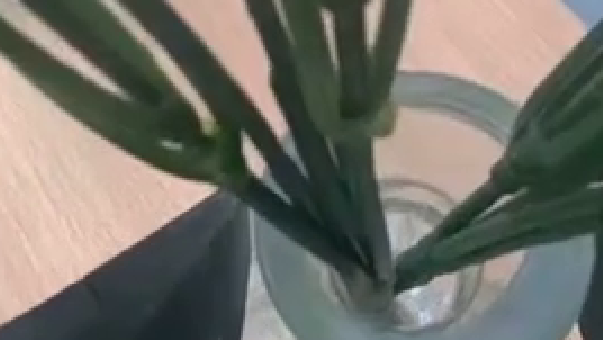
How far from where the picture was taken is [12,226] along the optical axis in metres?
0.189

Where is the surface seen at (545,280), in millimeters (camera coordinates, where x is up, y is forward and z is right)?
(-15, 99, 34)

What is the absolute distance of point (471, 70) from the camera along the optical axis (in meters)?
0.205

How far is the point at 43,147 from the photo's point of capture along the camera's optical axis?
197mm

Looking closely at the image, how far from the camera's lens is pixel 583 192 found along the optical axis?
6.8 centimetres

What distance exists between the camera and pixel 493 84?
0.203m

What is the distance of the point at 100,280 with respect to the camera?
0.076 m

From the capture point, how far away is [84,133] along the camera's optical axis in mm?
198

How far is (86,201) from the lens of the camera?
19.2 cm

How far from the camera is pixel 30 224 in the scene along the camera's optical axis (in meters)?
0.189
